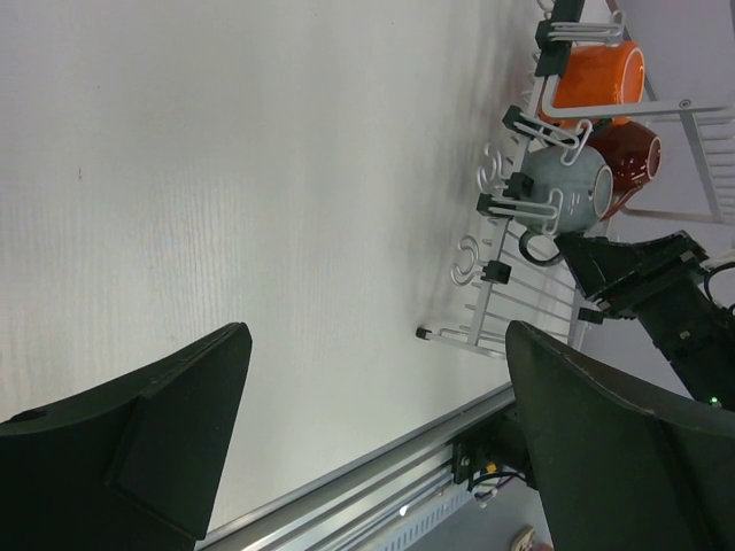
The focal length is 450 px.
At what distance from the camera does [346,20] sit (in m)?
0.357

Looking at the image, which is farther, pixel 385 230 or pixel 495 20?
pixel 495 20

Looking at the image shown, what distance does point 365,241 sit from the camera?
41.7cm

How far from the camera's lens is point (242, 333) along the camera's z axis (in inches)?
5.80

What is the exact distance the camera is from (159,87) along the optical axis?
27.1cm

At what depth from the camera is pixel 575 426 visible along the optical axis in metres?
0.097

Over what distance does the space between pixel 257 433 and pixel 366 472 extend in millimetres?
163

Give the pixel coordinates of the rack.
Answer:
(461, 336)

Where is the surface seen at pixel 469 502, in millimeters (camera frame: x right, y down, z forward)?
(139, 329, 648)

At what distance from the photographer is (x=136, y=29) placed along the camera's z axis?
0.256m

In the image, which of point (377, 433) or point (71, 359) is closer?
point (71, 359)

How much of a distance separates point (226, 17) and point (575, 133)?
0.327 metres

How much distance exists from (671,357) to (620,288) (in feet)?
0.240

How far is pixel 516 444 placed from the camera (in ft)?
2.011

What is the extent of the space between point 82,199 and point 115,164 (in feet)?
0.090

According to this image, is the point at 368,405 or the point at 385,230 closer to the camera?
the point at 385,230

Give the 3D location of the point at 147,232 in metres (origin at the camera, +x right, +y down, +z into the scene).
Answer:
(-0.142, -0.028, 0.281)

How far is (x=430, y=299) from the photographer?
501mm
